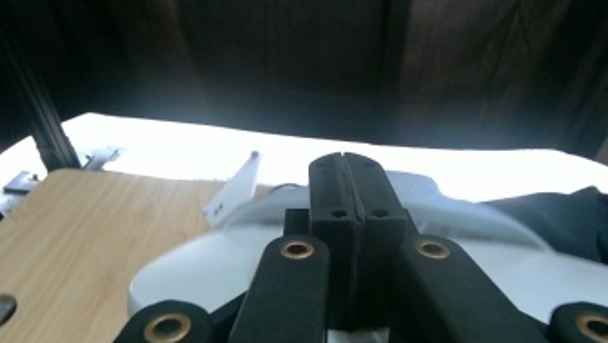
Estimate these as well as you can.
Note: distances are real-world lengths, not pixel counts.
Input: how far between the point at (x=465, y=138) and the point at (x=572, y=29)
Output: 1.4 feet.
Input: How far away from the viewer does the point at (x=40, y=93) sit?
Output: 4.4 feet.
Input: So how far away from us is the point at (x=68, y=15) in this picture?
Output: 4.3 feet.
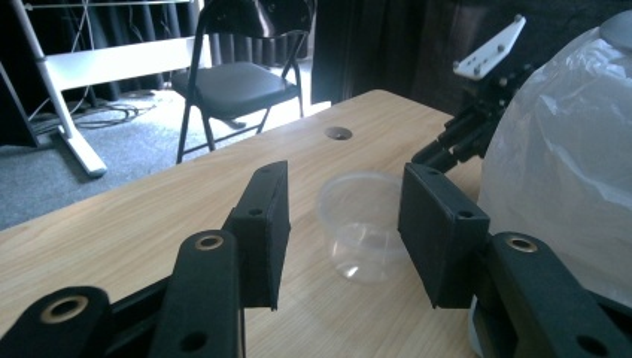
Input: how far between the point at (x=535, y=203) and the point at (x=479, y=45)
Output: 4.4 feet.
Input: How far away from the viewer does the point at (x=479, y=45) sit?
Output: 4.2 feet.
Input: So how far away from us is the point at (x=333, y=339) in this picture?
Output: 0.9 feet.
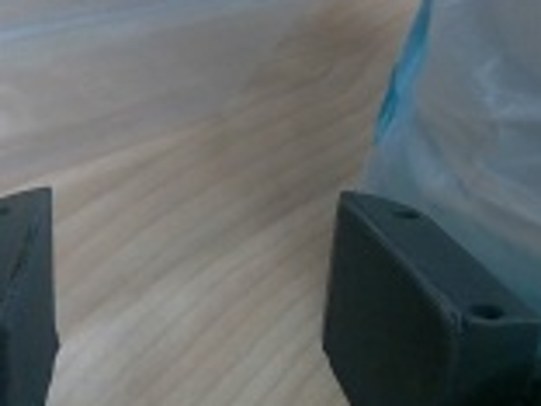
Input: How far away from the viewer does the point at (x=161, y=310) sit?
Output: 0.6 feet.
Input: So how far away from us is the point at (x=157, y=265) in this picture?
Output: 0.6 feet.
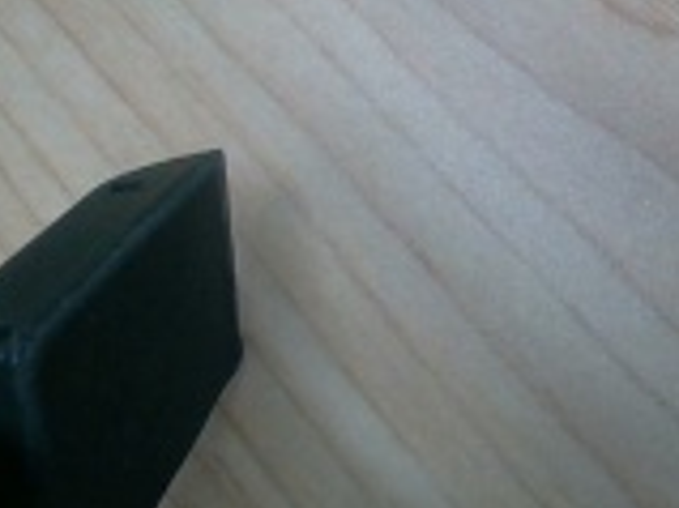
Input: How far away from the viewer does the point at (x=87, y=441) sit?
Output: 0.2 feet.
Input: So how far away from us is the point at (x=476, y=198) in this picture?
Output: 0.4 feet.
